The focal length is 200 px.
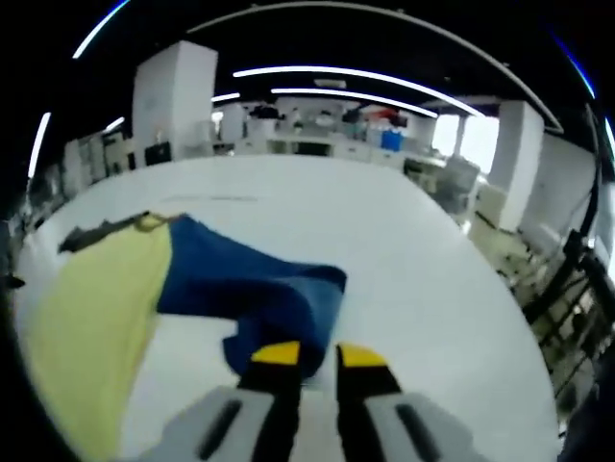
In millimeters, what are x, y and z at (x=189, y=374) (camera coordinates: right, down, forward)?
(-96, 96, 110)

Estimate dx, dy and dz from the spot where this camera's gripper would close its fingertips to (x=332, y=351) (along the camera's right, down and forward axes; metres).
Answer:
(0.002, 0.026, 0.017)

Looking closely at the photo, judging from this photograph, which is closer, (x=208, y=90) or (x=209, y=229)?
(x=209, y=229)

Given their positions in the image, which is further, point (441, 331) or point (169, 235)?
point (169, 235)

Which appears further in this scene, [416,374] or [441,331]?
[441,331]

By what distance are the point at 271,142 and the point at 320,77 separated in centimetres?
420.2

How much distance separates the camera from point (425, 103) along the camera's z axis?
4514 mm

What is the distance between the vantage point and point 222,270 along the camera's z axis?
209 millimetres

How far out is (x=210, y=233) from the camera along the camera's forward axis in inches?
10.64

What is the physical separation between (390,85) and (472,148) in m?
2.908

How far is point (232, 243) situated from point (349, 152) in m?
2.150

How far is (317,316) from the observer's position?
133 mm

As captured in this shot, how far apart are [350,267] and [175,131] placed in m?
2.977

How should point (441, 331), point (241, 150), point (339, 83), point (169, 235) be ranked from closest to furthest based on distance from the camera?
point (441, 331) < point (169, 235) < point (241, 150) < point (339, 83)

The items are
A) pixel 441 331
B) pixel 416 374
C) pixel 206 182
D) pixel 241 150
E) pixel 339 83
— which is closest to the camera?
pixel 416 374

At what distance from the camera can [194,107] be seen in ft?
6.658

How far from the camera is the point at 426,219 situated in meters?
0.380

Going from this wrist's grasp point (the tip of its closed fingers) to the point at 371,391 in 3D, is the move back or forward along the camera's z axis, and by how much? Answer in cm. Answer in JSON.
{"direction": "back", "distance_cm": 6.7}

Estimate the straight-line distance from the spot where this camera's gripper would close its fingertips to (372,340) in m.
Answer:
0.051

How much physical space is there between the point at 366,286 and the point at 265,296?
11.1 centimetres

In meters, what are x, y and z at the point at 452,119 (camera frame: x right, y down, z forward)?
(4.114, -3.890, 4.079)

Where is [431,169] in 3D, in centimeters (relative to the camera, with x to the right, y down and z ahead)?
(176.5, -120.0, 251.6)

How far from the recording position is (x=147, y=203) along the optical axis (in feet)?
1.253

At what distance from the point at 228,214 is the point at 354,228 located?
22.1 cm

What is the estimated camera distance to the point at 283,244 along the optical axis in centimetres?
26.4

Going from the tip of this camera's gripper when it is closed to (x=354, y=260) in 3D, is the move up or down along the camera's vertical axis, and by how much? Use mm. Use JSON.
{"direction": "up", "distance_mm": 42}

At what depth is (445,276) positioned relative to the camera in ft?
0.751
